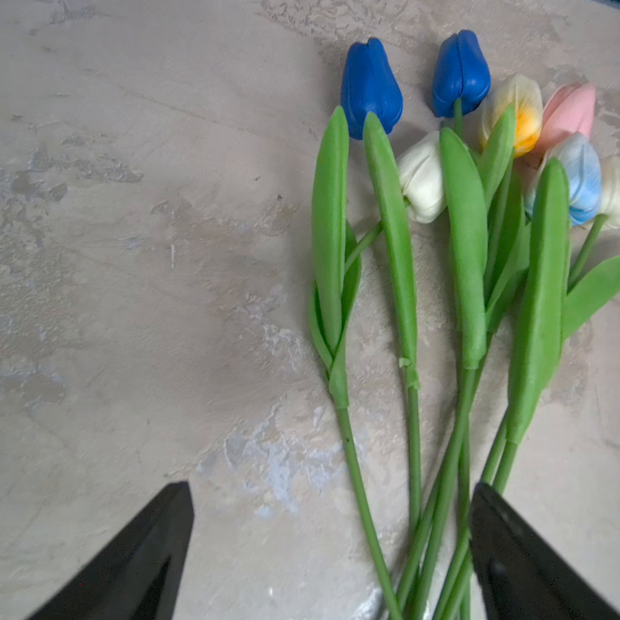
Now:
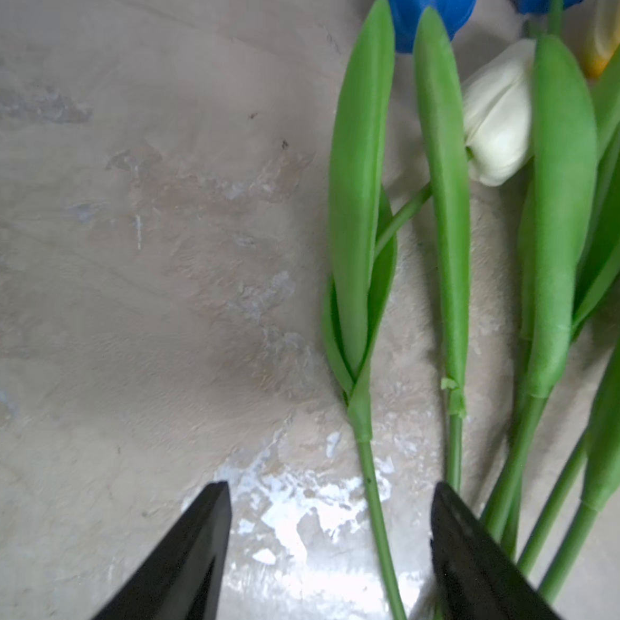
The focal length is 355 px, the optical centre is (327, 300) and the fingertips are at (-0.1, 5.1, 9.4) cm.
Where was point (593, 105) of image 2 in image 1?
[477, 167]
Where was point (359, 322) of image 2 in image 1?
[335, 314]
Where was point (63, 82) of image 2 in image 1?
[124, 156]
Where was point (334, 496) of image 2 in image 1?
[320, 458]
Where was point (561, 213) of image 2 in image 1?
[467, 234]
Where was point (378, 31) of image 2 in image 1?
[339, 124]
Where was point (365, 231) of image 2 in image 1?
[337, 243]
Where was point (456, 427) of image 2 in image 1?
[413, 397]
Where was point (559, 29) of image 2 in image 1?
[460, 126]
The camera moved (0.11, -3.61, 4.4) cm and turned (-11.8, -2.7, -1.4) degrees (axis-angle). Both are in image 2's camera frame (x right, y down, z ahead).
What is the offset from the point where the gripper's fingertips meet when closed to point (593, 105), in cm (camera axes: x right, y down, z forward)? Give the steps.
Match in image 1: (477, 167)
Lens distortion: small
With the camera's turn undone = (477, 167) rotated by (11.8, 2.7, 1.4) degrees = (520, 75)
Disparity in x = 520 - 593 = -73 px
Pixels from centre = 520 - 327 = 193 px
Depth = (focal length * move right - pixels from centre * move ahead) / disparity = (355 * 0.11 - 193 * 4.4) / (-73) = (39.05 - 849.2) / (-73) = -810.15 / (-73) = 11.1 cm
Right of the camera: about 8.4 cm
Down from the camera: about -5.7 cm
Offset = (right, down, depth) - fingertips = (8.4, -5.7, 11.1) - (-0.1, 5.1, 9.4) = (8.5, -10.8, 1.7) cm
If I closed now, would that point be between the fingertips? no
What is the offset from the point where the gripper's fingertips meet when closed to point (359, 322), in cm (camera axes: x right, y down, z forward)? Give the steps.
Match in image 1: (335, 314)
Lens distortion: small
With the camera's turn undone = (335, 314) rotated by (11.8, 2.7, 1.4) degrees = (353, 241)
Disparity in y = 241 - 322 = -81 px
Pixels from centre = 241 - 300 = -59 px
Depth = (focal length * move down - pixels from centre * move ahead) / disparity = (355 * (-3.61) - (-59) * 4.4) / (-81) = (-1281.55 - (-259.6)) / (-81) = -1021.95 / (-81) = 12.6 cm
Right of the camera = (x - centre x) * depth / focal length = (359 - 327) * 12.6 / 355 = 1.1 cm
Down from the camera = (y - centre y) * depth / focal length = (322 - 300) * 12.6 / 355 = 0.8 cm
Offset = (right, down, depth) - fingertips = (1.1, 0.8, 12.6) - (-0.1, 5.1, 9.4) = (1.2, -4.3, 3.2) cm
If I closed now, would that point be between the fingertips? no
